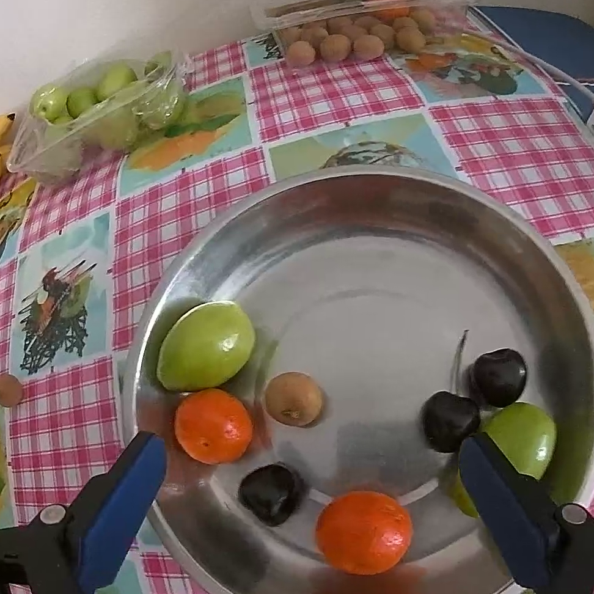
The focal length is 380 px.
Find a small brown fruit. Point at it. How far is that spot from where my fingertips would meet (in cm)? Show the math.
Where the fingertips would meet: pixel (312, 434), depth ≈ 12.9 cm
Small brown fruit: pixel (293, 398), depth ≈ 16.9 cm
Ahead = object depth - fingertip depth = 16.9 - 12.9 = 4.0 cm
Right of the fingertips ≈ -0.8 cm
Down from the fingertips ≈ -0.6 cm
Total distance = √(ahead² + right² + down²) = √(4.0² + (-0.8)² + (-0.6)²) = 4.1 cm
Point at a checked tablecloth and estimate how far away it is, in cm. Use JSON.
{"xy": [336, 94], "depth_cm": 25.3}
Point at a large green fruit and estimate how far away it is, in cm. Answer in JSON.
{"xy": [207, 345], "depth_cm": 17.4}
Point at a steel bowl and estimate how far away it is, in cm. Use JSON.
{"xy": [373, 205], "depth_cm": 19.9}
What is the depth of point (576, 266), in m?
0.185
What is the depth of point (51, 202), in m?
0.286
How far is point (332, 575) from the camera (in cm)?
15.8
